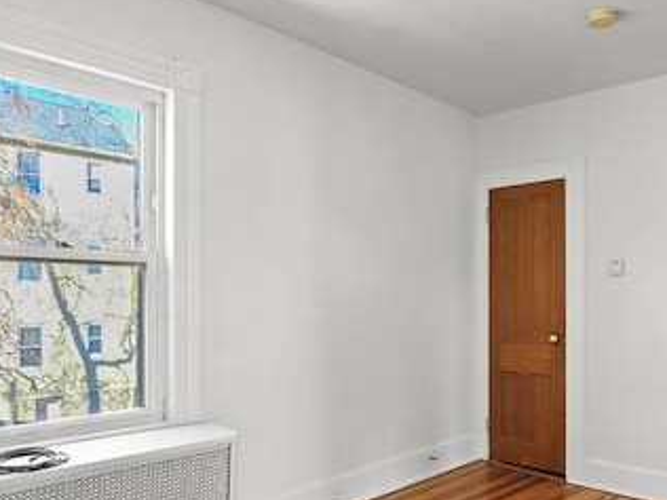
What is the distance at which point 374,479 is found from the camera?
3.63 meters

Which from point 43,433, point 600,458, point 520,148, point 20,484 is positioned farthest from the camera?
point 520,148

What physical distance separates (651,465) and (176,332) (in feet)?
9.31

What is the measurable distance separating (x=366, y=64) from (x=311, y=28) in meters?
0.55

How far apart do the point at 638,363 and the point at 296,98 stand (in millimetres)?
2544

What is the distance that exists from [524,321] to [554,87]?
5.12 feet

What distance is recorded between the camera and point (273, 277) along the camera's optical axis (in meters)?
3.25

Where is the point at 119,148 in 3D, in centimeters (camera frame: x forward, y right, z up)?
(289, -90, 42)

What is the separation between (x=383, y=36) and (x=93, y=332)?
202cm

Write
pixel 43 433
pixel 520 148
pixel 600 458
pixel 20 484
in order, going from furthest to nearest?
pixel 520 148 → pixel 600 458 → pixel 43 433 → pixel 20 484

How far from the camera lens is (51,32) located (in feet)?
8.64

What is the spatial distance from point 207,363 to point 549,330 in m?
2.32

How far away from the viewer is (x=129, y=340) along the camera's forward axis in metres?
2.84

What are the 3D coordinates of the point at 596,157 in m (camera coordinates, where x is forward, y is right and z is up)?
(3.90, 1.71, 0.60)

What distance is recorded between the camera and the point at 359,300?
3691mm

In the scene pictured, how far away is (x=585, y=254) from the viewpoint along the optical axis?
3883mm

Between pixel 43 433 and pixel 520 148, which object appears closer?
pixel 43 433

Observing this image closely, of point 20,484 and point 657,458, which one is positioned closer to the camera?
point 20,484

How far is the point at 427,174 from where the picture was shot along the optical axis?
166 inches

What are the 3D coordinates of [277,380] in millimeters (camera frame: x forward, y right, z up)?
(3227, -277, -690)

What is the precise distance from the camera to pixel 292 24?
3.26m

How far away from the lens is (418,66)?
3.73 metres

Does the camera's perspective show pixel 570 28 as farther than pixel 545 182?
No
